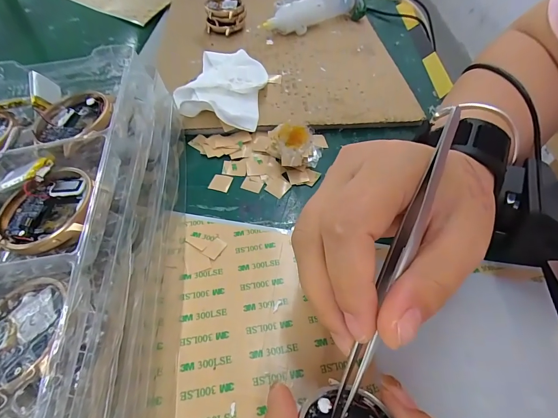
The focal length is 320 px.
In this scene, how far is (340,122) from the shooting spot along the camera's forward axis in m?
0.28

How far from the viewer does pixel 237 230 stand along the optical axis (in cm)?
22.2

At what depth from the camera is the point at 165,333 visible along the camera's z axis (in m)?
0.18

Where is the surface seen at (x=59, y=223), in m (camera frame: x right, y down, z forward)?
(-0.101, 0.007, 0.149)

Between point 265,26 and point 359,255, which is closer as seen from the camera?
point 359,255

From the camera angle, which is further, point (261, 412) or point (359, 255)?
point (261, 412)

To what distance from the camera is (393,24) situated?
0.44 m

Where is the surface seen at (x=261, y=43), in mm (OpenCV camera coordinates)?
(-19, -187, 366)

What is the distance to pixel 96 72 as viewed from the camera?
0.688 ft

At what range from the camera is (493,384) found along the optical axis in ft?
0.54

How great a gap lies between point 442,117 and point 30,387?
0.864ft

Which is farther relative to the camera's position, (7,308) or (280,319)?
(280,319)

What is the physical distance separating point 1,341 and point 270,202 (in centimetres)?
16.2

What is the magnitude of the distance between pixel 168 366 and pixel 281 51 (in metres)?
0.33

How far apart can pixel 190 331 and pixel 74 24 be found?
18.31 inches

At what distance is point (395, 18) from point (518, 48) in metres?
0.24

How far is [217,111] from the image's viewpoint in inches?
10.42

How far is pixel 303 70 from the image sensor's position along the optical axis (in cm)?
33.2

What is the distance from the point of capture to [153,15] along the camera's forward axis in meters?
0.43

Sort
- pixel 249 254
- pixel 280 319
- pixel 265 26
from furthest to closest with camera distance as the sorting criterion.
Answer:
1. pixel 265 26
2. pixel 249 254
3. pixel 280 319

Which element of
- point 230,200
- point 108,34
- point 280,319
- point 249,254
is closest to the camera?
point 280,319

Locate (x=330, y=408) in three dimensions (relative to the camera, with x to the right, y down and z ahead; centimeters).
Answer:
(2.0, 7.8, 12.7)

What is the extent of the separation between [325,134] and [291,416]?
0.22 metres
